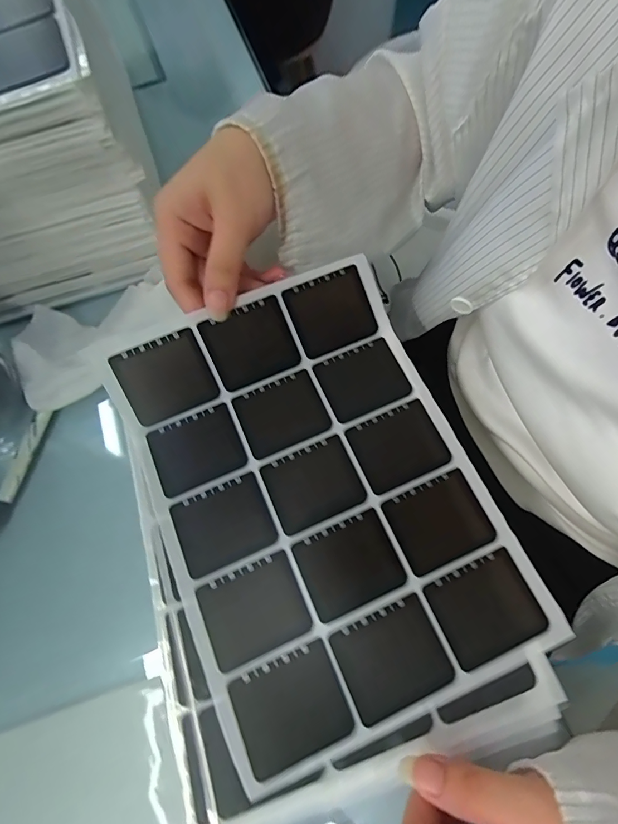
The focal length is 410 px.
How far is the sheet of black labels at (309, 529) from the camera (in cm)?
24.4
